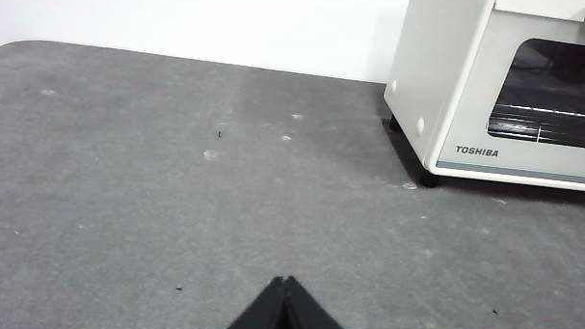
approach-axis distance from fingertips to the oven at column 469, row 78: 27.7cm
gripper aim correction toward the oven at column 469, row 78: 15.5cm right / 4.0cm up
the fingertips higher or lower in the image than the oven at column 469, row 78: lower
